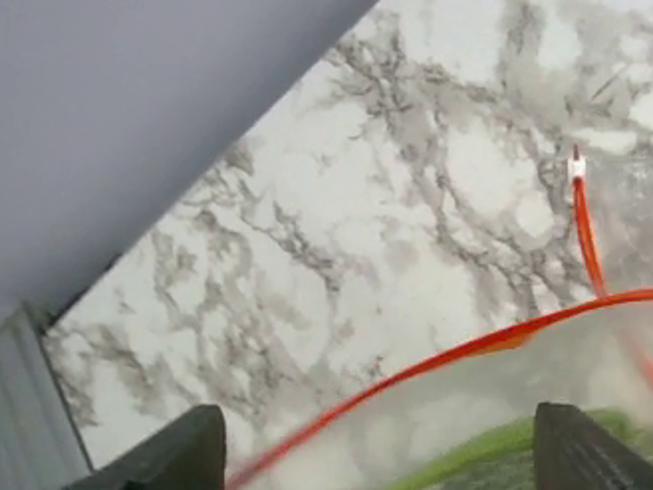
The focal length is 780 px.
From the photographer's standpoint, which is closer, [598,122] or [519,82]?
[598,122]

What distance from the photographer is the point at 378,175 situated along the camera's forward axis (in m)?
0.551

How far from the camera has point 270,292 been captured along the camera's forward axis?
55.8cm

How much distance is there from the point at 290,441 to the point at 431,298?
128 millimetres

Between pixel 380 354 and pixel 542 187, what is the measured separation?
14.4cm

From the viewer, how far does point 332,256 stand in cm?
54.1

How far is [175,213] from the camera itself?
649 millimetres

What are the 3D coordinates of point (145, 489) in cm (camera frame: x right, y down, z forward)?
(-2.3, 3.2, 10.2)

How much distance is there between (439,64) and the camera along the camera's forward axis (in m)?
0.566

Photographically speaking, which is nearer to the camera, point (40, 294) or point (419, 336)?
point (419, 336)

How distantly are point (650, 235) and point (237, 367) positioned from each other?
285mm

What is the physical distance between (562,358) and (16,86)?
1.379 ft

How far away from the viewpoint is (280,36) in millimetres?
655

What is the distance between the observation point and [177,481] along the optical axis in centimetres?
11.6

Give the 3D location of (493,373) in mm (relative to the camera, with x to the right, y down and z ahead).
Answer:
(96, 74, 440)

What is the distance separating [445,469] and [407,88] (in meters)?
0.280

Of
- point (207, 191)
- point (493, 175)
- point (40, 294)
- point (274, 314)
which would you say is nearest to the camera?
point (493, 175)

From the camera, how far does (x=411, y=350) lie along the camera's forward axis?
47.6cm

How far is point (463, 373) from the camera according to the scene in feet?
1.474

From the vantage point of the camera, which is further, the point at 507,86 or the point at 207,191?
the point at 207,191

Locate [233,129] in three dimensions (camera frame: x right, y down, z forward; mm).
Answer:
(-77, -96, 687)

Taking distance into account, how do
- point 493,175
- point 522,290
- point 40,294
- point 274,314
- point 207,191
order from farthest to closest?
point 40,294 > point 207,191 > point 274,314 > point 493,175 > point 522,290

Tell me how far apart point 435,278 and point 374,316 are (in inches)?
1.85
